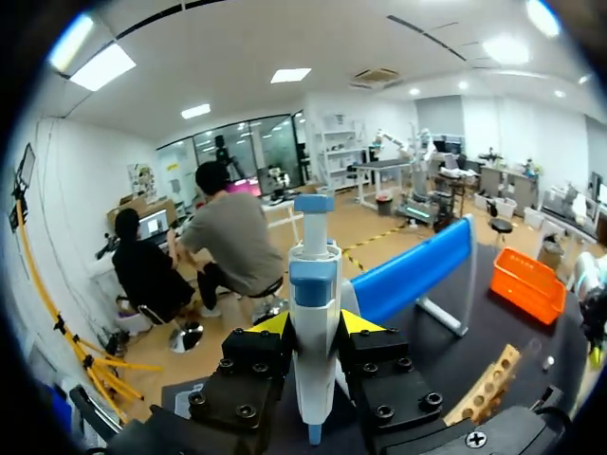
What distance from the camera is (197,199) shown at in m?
4.819

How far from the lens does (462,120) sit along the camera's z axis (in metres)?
3.525

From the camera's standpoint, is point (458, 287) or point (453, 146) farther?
point (453, 146)

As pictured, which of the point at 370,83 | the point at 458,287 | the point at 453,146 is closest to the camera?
the point at 458,287

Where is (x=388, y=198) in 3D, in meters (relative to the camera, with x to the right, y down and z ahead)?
(1.119, -0.585, 2.848)

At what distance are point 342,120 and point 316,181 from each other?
5.540 feet

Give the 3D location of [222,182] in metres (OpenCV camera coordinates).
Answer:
(-0.559, -0.337, 1.112)

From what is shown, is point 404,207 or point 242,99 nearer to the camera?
point 404,207

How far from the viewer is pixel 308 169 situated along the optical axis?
5.776 m

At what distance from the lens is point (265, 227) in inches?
50.30

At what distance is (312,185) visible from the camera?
530.7 cm

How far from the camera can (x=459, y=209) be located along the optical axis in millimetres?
2671

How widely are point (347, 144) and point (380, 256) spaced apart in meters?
3.441

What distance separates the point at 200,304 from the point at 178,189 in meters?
4.095

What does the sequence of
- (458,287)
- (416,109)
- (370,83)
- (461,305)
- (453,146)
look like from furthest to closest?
(416,109) → (453,146) → (370,83) → (458,287) → (461,305)

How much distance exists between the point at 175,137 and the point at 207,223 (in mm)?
5061

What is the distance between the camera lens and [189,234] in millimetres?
1014

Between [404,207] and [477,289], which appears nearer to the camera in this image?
[477,289]

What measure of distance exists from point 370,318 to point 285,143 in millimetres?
5939

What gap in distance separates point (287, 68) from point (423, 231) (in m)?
3.240

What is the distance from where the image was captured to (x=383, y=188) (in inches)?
177.91

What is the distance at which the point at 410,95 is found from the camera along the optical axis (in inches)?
157.38

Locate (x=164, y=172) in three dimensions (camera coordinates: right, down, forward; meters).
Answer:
(-4.059, -1.759, 4.169)
